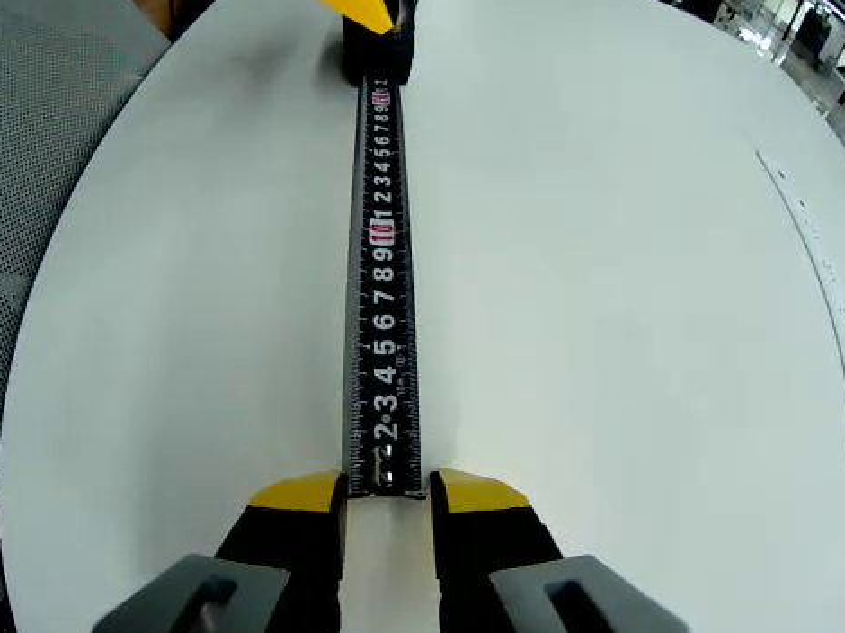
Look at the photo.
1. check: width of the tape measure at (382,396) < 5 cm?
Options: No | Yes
Yes
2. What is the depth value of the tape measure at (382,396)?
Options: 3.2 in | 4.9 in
4.9 in
